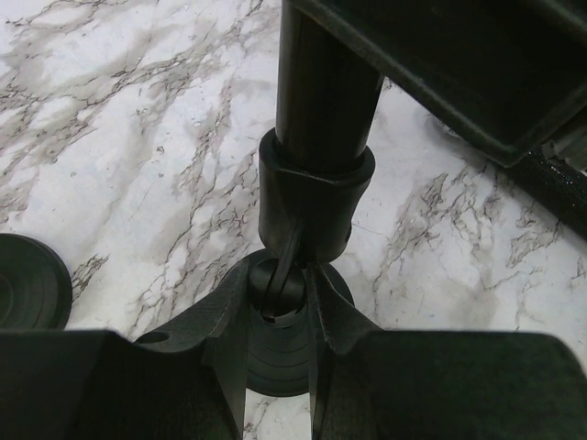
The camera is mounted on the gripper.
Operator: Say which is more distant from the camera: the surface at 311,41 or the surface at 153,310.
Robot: surface at 153,310
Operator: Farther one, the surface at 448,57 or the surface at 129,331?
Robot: surface at 129,331
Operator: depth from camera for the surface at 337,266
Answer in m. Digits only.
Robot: 0.302
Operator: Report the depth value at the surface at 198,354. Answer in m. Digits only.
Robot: 0.064
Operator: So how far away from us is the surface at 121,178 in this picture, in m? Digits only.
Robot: 0.308
